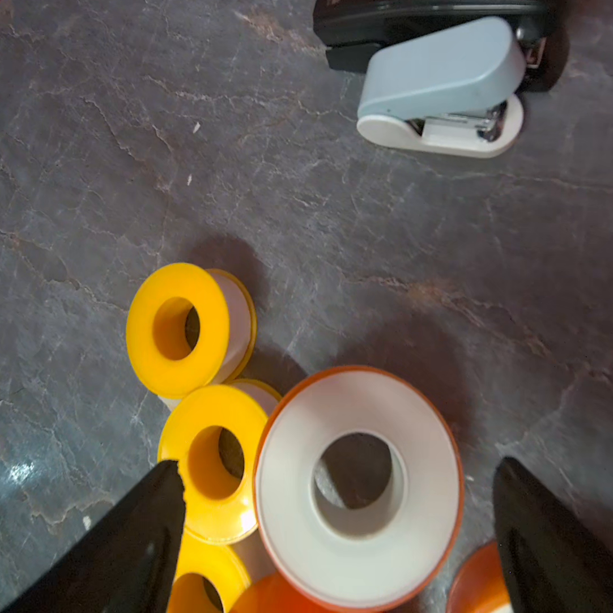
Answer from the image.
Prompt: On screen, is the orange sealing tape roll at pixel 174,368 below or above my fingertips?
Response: above

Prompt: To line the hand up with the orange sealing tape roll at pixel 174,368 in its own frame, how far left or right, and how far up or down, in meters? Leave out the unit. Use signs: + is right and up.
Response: -0.072, -0.028

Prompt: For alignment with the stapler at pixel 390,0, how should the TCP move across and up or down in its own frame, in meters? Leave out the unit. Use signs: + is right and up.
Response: +0.021, +0.107

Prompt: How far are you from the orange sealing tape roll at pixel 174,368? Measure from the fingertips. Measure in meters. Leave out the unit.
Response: 0.107

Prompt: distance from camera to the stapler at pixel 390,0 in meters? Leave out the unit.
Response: 0.145

